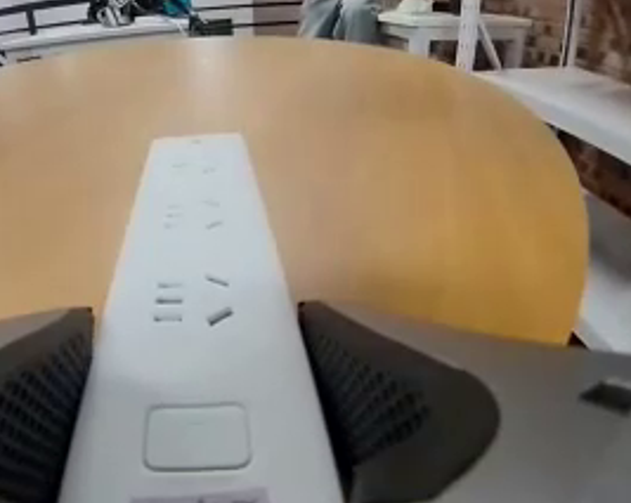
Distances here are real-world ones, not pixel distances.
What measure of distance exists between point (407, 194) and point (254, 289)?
15.5 centimetres

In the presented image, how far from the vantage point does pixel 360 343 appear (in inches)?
3.32

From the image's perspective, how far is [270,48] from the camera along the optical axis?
24.60 inches

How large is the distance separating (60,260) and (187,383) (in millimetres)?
120

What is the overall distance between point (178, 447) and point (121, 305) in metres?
0.043

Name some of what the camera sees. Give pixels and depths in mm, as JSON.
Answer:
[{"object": "long white power strip", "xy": [192, 322], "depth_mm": 91}]

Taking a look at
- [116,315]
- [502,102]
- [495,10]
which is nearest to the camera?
[116,315]

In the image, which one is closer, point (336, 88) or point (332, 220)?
point (332, 220)

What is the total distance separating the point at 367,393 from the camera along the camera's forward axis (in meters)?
0.083

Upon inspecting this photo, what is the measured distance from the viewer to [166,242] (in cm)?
10.7

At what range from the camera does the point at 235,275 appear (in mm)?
105

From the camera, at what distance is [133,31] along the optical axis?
96.4 centimetres

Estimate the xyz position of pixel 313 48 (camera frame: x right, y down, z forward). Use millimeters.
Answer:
(16, -381, 627)

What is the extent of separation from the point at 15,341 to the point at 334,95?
39.2cm

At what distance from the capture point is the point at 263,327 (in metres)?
0.094

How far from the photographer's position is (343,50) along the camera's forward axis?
1.991ft

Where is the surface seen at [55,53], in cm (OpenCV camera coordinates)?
(-90.5, -68.5, 90.1)

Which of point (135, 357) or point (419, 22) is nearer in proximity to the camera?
point (135, 357)
